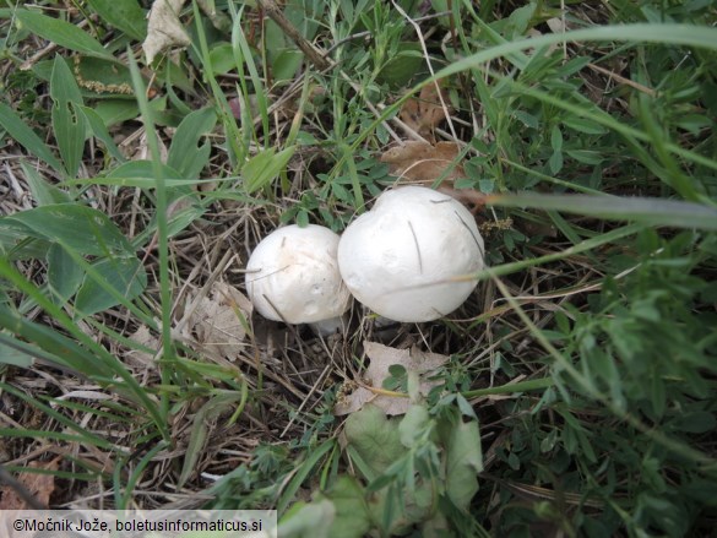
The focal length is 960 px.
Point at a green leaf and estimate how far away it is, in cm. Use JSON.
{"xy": [68, 115], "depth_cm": 47.7}
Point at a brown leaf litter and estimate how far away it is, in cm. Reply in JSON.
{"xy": [381, 373], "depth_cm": 46.3}
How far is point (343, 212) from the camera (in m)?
0.48
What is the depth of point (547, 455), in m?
0.43
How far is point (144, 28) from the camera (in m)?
0.52
